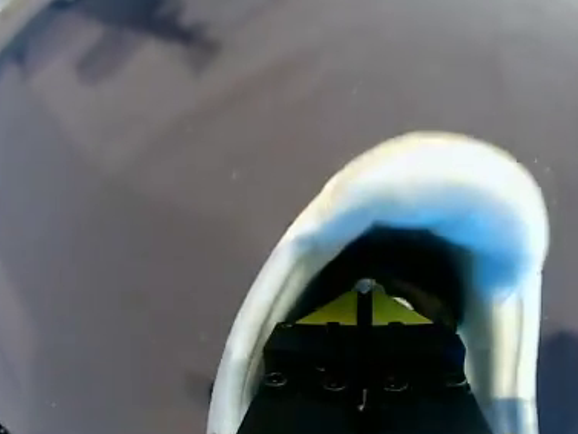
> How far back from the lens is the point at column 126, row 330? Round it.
It's about 16 cm away.
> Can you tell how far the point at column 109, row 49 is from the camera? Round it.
23 cm, roughly.
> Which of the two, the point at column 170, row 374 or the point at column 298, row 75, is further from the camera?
The point at column 298, row 75, I'd say.
